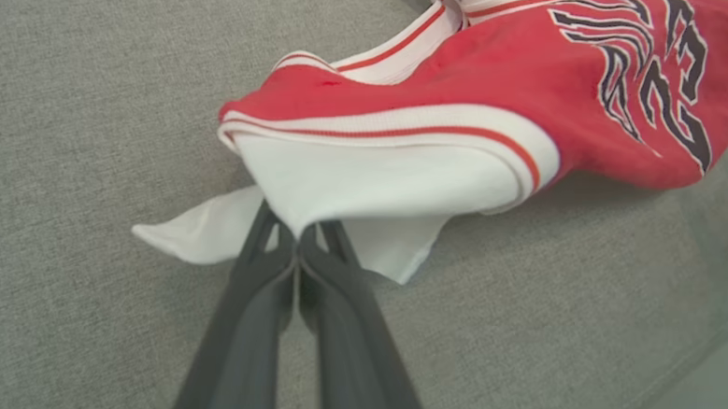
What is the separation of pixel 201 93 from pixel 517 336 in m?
0.195

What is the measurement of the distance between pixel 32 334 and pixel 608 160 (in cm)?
25.4

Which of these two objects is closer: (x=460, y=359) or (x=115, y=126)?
(x=115, y=126)

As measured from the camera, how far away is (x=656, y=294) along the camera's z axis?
0.949 ft

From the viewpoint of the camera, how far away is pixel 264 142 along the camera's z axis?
0.131 metres

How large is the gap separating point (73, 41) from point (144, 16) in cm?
3.9

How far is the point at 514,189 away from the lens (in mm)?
169

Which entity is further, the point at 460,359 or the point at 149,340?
the point at 460,359

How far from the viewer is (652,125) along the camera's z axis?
0.271 meters

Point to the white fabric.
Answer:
(368, 185)

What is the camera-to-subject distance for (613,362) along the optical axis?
0.873 feet

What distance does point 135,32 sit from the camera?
213 millimetres

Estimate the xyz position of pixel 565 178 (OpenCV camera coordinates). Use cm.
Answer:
(11.1, -1.5, 28.1)

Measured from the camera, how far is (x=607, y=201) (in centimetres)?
29.0

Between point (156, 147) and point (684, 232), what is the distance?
0.310m

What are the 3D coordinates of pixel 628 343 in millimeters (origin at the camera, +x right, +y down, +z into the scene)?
(137, 72, 273)

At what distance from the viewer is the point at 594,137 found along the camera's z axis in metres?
0.217

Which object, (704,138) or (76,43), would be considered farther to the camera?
(704,138)
